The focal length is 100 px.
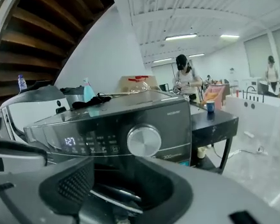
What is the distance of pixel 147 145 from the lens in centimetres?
18.1

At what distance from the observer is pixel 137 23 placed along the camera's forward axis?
193.3 cm

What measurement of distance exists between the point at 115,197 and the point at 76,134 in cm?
18.3

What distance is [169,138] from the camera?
20.2cm

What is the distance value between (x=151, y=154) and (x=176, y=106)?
104mm

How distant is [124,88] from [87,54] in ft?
3.09

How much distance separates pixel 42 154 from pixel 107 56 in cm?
173.4

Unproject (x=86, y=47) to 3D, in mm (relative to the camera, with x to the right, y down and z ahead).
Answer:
(-876, -1140, 1322)

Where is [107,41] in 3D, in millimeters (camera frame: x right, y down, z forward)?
(-491, -1214, 1365)

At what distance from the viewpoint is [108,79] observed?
1.55 m

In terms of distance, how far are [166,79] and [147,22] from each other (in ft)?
14.46

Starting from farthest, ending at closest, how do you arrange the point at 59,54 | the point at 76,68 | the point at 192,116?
1. the point at 76,68
2. the point at 59,54
3. the point at 192,116

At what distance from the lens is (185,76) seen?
1497mm

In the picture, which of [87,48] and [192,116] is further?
[87,48]

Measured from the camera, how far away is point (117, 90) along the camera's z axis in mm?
1627

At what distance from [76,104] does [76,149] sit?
438 mm

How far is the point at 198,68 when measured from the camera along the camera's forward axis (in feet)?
19.74

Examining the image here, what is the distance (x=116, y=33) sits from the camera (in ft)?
4.44

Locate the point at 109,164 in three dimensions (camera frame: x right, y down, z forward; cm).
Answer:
(-6.6, 12.5, 20.4)

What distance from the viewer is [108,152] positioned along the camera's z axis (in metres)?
0.20

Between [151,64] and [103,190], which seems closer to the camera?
[103,190]

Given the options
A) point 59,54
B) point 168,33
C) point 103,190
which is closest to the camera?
point 103,190

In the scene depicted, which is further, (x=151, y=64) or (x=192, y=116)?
(x=151, y=64)
